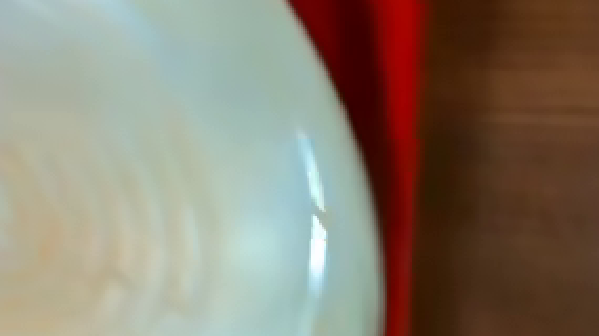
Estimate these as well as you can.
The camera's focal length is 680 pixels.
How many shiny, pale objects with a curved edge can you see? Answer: Just one
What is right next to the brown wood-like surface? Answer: A bright red object with a fairly straight edge is right next to the brown surface.
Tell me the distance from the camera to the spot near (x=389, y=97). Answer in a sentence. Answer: That's 0.116 m.
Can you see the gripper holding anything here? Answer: No, none of the gripper's fingers are in view, so I can't see it holding anything.
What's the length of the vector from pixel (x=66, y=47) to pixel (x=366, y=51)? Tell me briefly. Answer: Just about 0.056 m.
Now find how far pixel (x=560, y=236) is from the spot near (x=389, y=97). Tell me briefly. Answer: Looks like 0.043 m.
